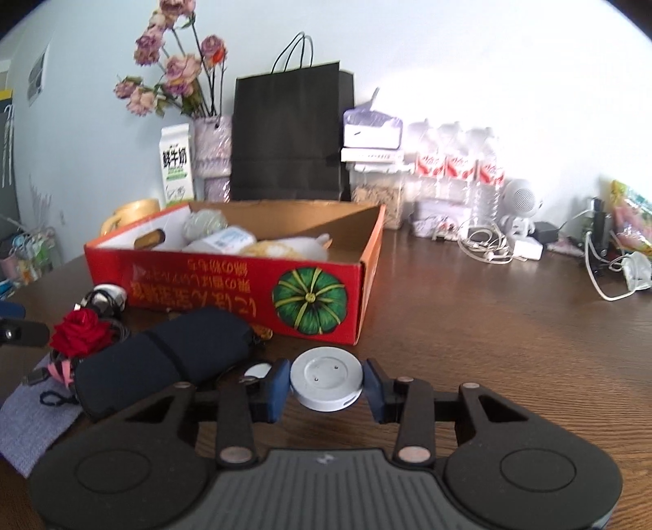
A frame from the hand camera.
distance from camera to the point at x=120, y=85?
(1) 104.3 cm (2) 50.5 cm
2
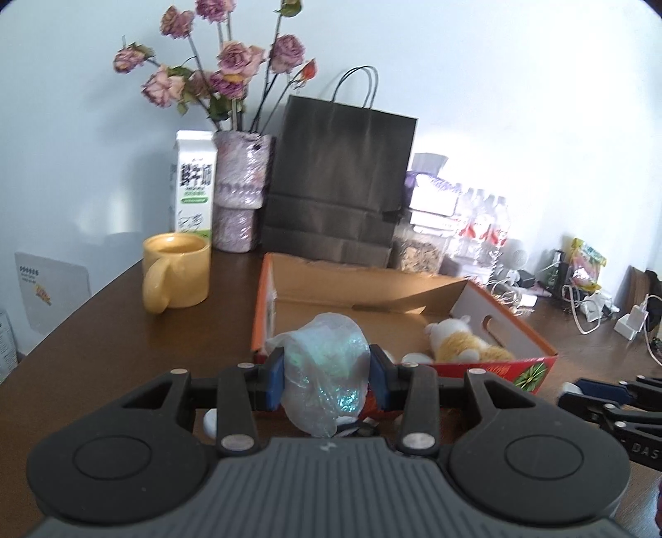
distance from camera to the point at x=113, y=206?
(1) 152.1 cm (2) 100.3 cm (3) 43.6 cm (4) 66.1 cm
4
